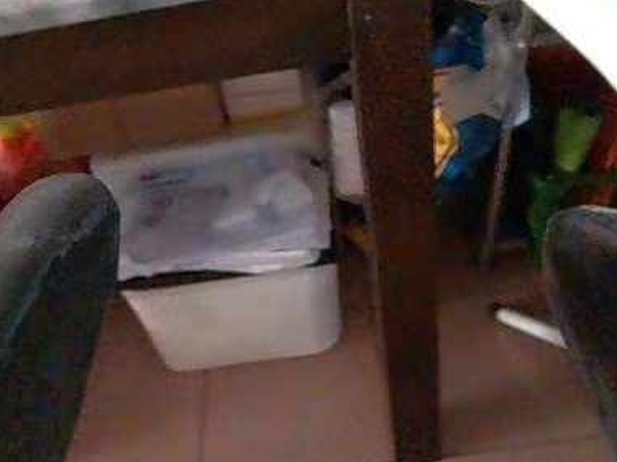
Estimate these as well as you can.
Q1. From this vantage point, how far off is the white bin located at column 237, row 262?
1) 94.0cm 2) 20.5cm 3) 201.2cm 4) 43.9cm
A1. 1

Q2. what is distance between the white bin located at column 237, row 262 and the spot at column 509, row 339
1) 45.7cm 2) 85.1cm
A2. 1

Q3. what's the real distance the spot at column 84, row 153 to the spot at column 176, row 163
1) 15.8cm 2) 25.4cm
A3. 1

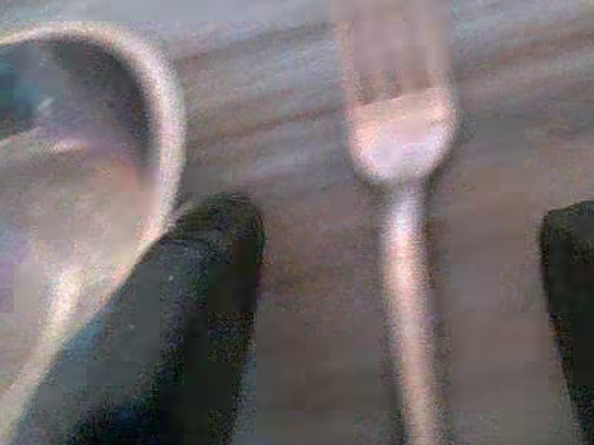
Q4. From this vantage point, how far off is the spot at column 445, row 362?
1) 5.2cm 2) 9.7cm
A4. 2

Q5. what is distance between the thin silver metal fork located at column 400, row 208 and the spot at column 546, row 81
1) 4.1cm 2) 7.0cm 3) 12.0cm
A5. 1

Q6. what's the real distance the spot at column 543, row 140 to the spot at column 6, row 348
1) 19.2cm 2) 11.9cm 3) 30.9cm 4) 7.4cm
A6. 2

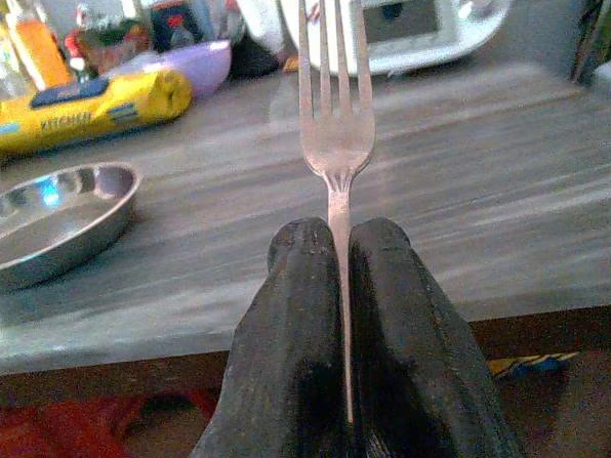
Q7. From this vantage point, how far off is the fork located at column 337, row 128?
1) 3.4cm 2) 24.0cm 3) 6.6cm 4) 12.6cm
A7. 4

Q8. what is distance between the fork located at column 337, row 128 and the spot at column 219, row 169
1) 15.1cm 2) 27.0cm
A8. 2

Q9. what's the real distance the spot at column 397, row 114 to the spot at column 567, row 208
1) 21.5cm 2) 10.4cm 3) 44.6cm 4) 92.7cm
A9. 1

